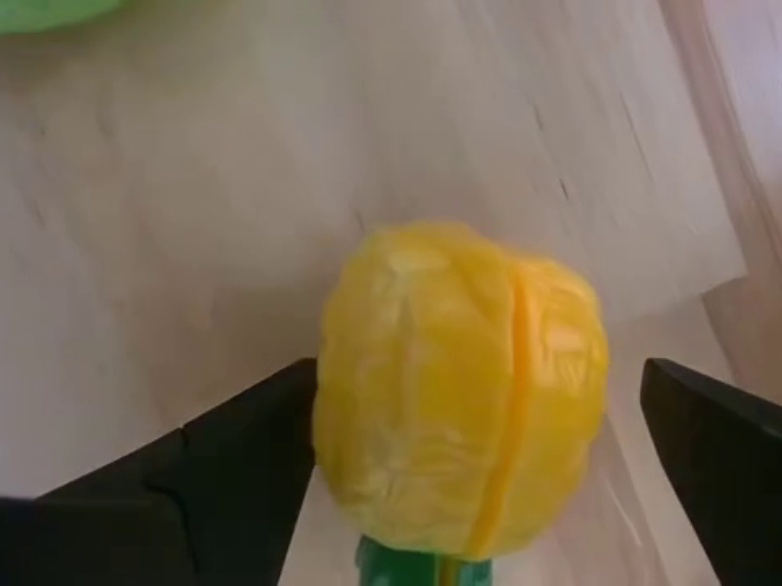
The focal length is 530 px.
Aligning with the yellow toy fruit. Lateral correction? Vertical correction? -> Left 0.3 in, then up 0.8 in.
